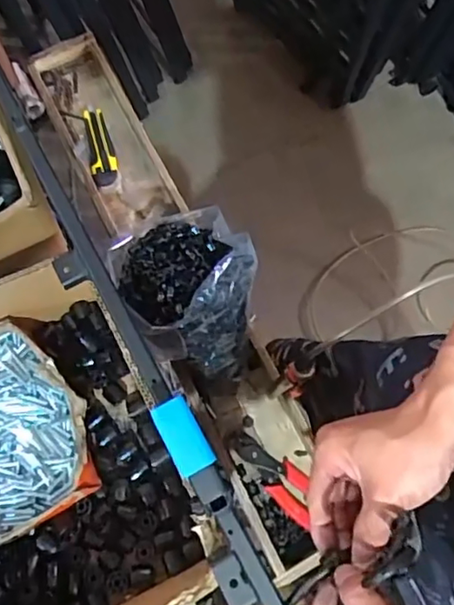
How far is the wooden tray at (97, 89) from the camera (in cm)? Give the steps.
Endpoints: (50, 46), (147, 225)
True span ≈ 32.0 cm
Span in the image = √((147 - 50)² + (225 - 46)²) = 204 px
Focal length ≈ 570 px
Depth = focal length × true span / span in the image = 570 × 32.0 / 204 = 89.4 cm
